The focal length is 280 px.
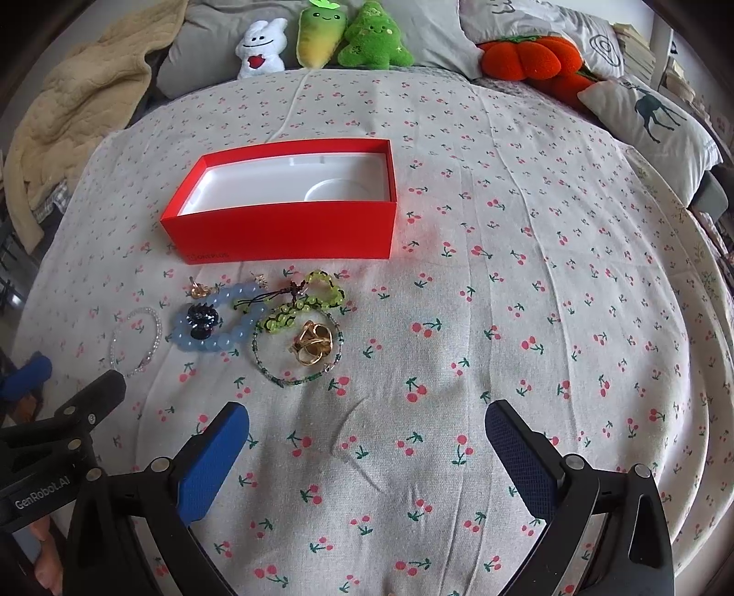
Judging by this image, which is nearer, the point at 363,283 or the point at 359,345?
the point at 359,345

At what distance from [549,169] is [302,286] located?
0.368 metres

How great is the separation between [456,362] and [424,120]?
338 mm

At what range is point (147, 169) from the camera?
287 mm

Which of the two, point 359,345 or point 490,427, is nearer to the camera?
point 490,427

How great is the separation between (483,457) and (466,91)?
51.7 cm

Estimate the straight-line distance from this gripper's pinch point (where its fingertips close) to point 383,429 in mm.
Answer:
29

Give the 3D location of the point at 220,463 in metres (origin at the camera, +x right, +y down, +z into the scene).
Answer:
(-0.050, 0.047, 0.077)

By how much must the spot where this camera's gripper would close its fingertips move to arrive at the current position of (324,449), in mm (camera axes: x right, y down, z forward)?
(-25, 32, 11)

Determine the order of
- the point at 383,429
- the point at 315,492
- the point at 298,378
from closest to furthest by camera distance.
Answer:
1. the point at 315,492
2. the point at 383,429
3. the point at 298,378

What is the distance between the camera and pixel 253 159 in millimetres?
210

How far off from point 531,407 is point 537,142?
394 millimetres

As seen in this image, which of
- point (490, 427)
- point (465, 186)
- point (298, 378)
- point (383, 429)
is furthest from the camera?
point (465, 186)

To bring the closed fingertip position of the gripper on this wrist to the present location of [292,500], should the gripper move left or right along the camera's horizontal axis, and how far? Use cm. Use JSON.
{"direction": "left", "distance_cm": 4.1}

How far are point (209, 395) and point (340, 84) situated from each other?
18.09 inches

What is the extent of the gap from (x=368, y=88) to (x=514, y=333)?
0.400m

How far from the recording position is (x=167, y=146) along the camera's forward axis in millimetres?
315

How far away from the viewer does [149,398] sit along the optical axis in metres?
0.150

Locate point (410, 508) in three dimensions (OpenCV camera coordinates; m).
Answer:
(0.022, 0.097, 0.124)

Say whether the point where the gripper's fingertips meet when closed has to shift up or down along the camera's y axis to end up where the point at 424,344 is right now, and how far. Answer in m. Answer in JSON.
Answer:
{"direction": "up", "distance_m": 0.023}

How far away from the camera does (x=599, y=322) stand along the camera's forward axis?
0.604 feet

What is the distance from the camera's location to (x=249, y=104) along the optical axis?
32.2 cm

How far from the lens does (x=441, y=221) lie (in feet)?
0.760

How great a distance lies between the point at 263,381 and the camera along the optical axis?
165mm

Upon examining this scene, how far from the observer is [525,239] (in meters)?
0.224

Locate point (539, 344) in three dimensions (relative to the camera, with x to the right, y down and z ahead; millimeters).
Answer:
(122, 16, 175)

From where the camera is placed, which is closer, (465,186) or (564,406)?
(564,406)
